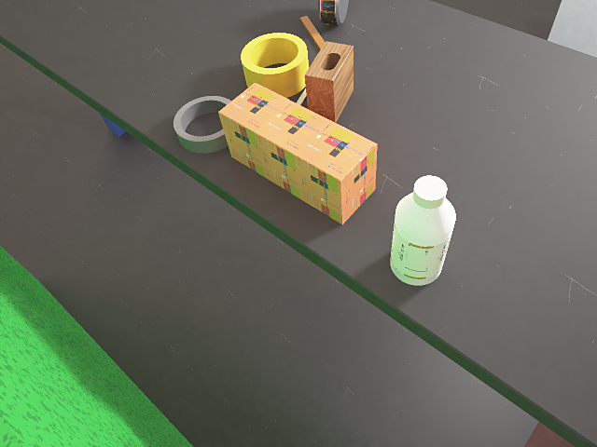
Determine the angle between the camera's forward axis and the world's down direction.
about 36 deg
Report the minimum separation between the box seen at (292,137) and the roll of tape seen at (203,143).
about 2.0 centimeters
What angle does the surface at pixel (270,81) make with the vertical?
about 0 deg
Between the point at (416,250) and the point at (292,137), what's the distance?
about 20.4 centimeters
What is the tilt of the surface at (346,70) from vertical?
about 0 deg
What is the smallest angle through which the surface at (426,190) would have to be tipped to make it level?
about 0 deg
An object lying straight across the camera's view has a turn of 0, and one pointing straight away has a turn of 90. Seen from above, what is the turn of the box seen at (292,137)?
about 40 deg
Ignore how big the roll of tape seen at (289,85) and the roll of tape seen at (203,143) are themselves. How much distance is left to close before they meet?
about 4.8 centimeters
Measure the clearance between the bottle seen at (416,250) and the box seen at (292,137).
about 7.1 centimeters
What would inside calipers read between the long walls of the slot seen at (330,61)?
about 2.1 centimeters
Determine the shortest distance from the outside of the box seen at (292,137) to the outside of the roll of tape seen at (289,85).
about 6.4 centimeters
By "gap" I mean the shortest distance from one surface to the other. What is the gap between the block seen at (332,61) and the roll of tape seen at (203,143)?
about 10.1 centimeters
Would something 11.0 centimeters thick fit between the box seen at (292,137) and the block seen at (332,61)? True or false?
false
